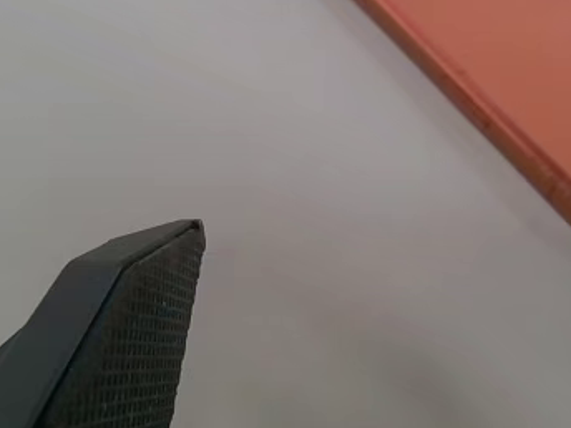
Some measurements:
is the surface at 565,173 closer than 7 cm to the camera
nope
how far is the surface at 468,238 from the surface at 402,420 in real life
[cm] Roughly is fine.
Roughly 5 cm.
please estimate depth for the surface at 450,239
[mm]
About 144 mm.
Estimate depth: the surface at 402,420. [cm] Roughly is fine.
That's 11 cm.
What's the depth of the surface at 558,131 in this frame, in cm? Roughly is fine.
Somewhere near 14 cm.
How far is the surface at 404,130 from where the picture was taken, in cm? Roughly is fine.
16 cm.
